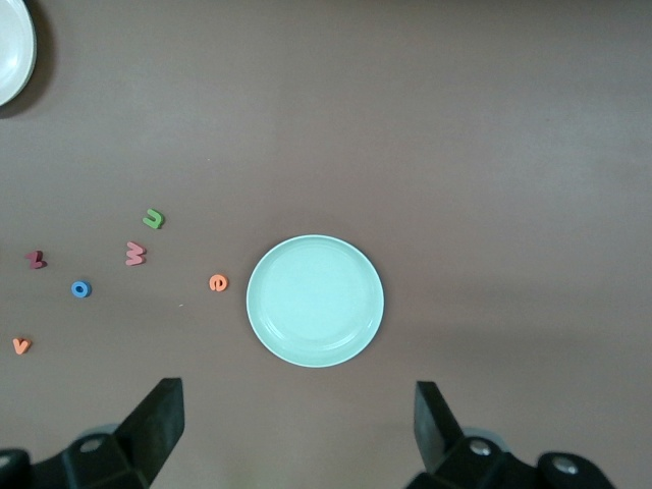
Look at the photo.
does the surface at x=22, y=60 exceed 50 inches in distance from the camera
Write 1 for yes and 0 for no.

0

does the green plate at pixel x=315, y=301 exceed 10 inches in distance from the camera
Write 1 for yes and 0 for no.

1

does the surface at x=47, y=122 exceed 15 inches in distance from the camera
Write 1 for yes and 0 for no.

1

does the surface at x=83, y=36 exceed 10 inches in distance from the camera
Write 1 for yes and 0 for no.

1

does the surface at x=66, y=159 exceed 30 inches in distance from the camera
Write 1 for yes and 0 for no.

0

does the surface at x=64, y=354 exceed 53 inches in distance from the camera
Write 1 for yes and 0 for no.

0

